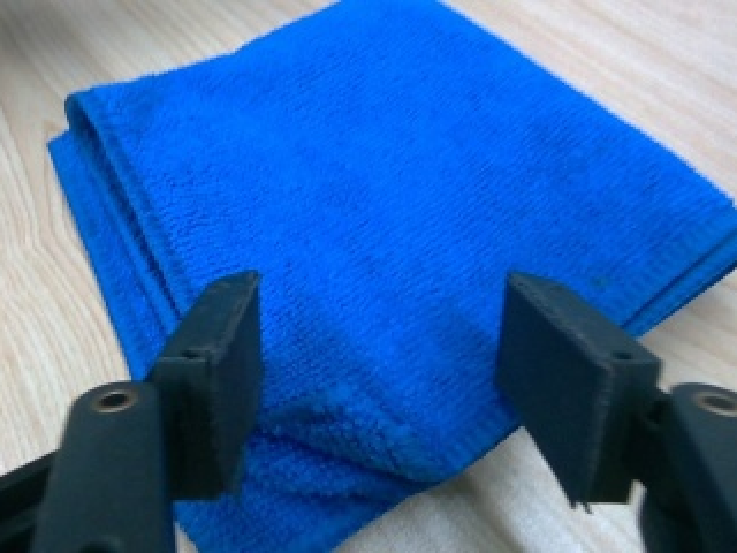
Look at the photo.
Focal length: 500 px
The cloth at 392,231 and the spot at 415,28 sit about eight centimetres from each other.
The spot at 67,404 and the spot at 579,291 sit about twelve centimetres from each other.
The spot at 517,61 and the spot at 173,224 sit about twelve centimetres from each other.
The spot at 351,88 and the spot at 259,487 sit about twelve centimetres from each other.
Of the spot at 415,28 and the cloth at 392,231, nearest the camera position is the cloth at 392,231.
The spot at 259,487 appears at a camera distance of nine centimetres.
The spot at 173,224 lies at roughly thirteen centimetres from the camera.
